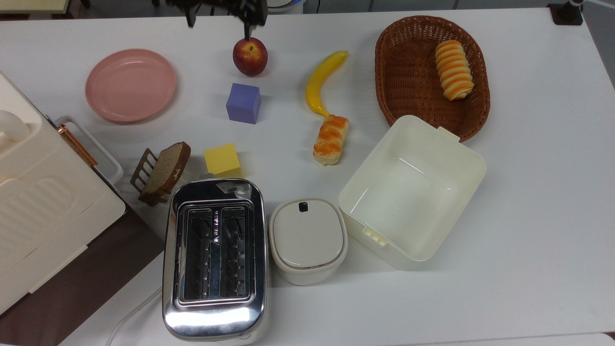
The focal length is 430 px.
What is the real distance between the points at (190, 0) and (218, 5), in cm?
4.1
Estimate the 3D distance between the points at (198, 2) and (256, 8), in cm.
8.6
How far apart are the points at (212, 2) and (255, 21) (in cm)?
6.6
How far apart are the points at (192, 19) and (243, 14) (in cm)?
9.9
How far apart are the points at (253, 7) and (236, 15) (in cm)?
3.2
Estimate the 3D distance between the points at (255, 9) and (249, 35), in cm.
6.8
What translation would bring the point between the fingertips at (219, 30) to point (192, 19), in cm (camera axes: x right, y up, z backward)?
-4.1, 1.1, 1.4
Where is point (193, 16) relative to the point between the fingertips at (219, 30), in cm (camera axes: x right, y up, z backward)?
-3.9, 1.7, 1.4
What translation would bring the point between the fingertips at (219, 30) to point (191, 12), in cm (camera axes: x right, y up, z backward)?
-3.9, 1.9, 2.5
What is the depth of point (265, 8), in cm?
64.1
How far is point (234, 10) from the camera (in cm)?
62.4
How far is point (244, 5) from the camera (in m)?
0.641
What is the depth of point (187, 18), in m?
0.668
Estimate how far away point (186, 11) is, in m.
0.652
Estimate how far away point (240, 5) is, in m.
0.637
